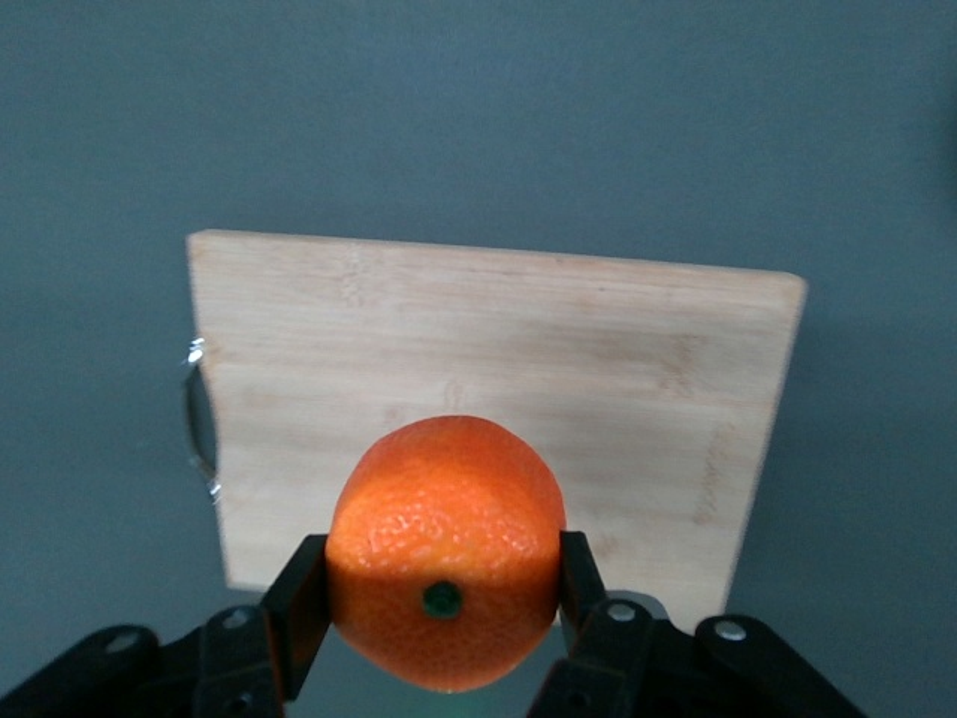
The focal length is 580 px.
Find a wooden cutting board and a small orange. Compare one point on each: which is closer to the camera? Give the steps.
Wooden cutting board: pixel (494, 329), depth ≈ 31.9 cm
Small orange: pixel (446, 557), depth ≈ 13.5 cm
Depths: 13.5 < 31.9
Answer: small orange
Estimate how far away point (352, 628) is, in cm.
14.3
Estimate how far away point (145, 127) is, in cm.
31.0
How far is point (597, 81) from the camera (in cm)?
28.6
